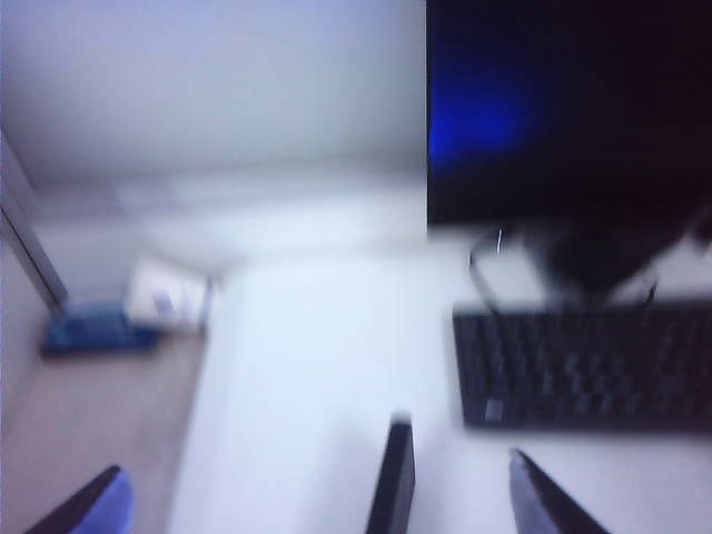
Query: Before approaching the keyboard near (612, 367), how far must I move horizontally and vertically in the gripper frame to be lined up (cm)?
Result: Right by 22.1 centimeters, then down by 21.0 centimeters
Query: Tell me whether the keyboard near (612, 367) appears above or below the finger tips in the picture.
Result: Above
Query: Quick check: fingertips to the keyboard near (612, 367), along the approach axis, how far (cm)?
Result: 28.2 centimeters
